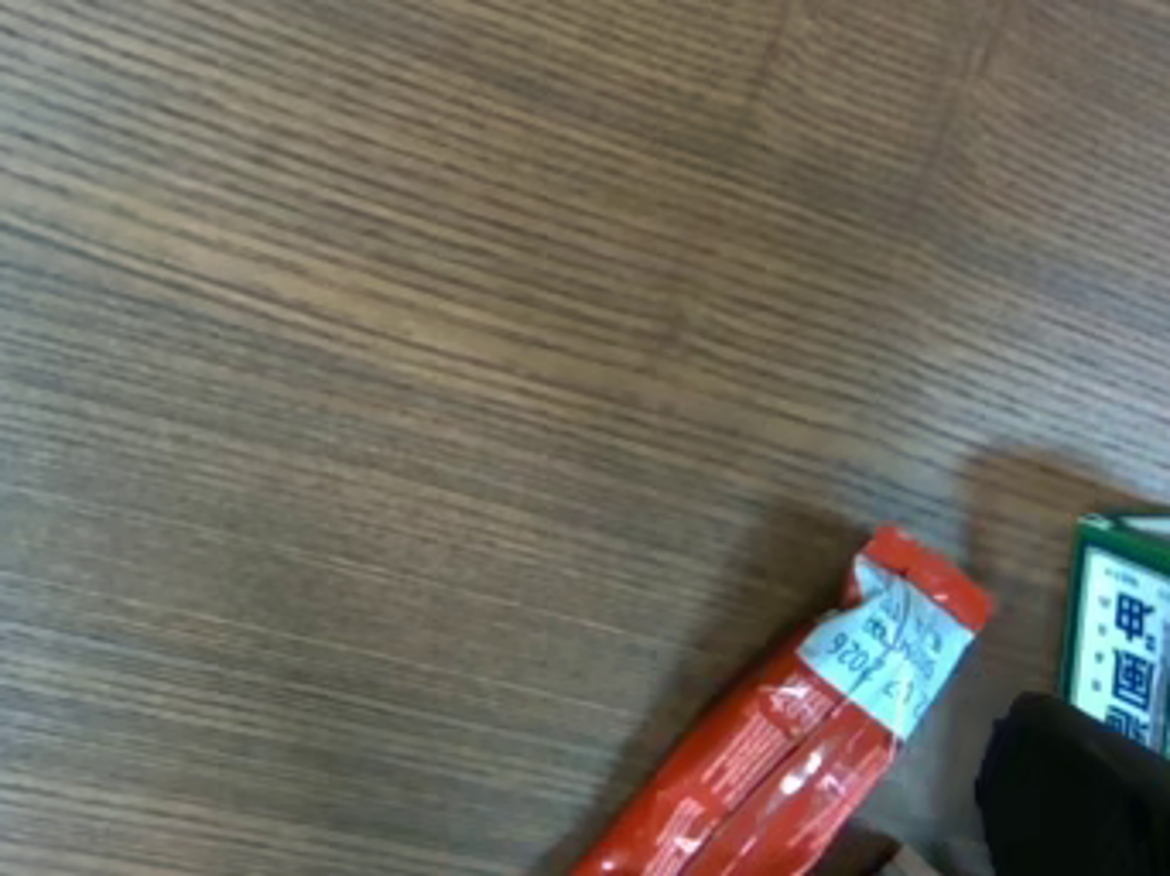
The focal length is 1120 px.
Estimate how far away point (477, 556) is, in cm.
19.7
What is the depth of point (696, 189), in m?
0.20
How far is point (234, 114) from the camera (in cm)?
18.1
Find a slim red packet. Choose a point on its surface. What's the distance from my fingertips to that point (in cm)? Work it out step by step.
Where the fingertips would meet: at (432, 758), depth ~ 9.5 cm
Slim red packet: at (723, 829), depth ~ 19.8 cm
Forward = object depth - fingertip depth = 19.8 - 9.5 = 10.3 cm
Right of the fingertips ~ 5.1 cm
Down from the fingertips ~ 4.9 cm
Straight-line distance = sqrt(forward**2 + right**2 + down**2) = sqrt(10.3**2 + 5.1**2 + 4.9**2) = 12.5 cm
